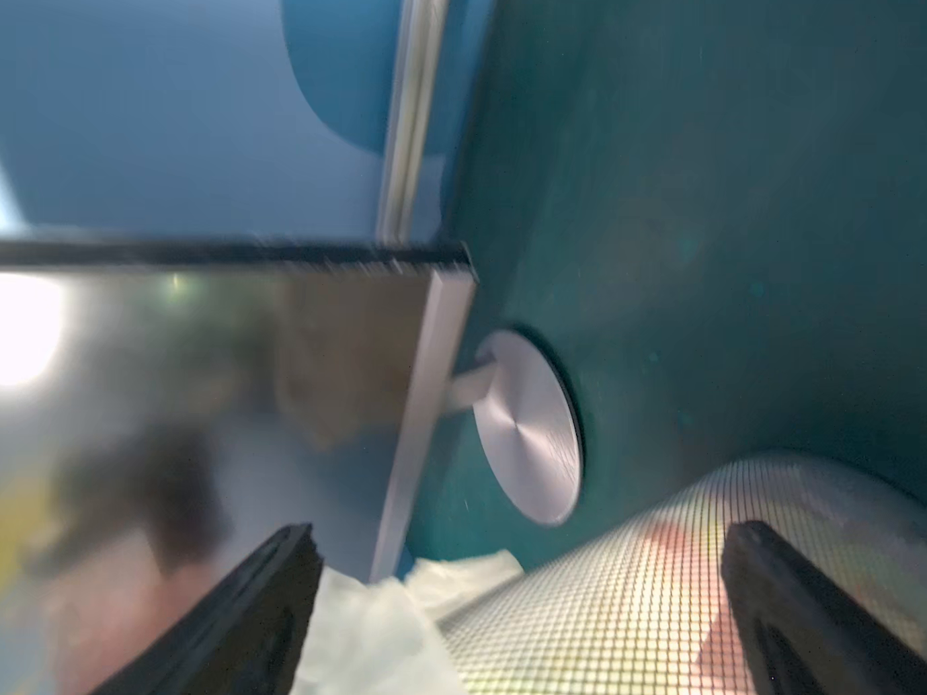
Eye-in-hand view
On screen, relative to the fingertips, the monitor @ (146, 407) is higher.
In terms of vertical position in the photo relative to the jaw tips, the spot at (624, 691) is further down.
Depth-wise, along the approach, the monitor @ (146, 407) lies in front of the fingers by 2.7 inches.
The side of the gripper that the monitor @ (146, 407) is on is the left.
